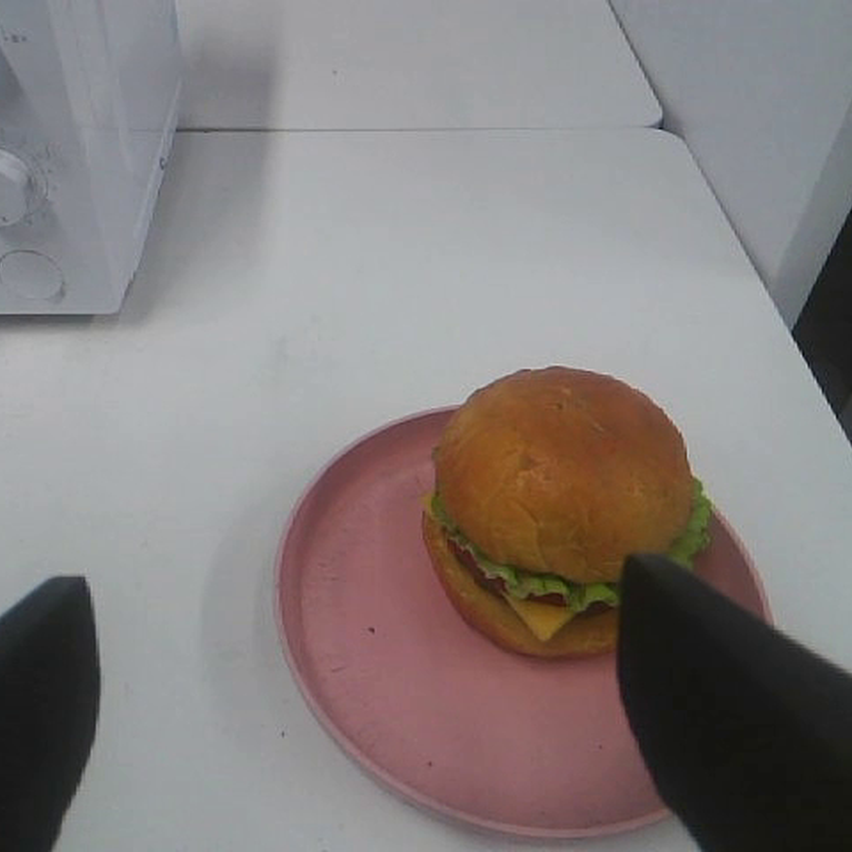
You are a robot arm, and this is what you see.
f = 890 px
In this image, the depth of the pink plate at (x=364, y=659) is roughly 383mm.
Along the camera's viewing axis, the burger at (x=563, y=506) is 333mm out.
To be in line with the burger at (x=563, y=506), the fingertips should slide 80mm to the right.
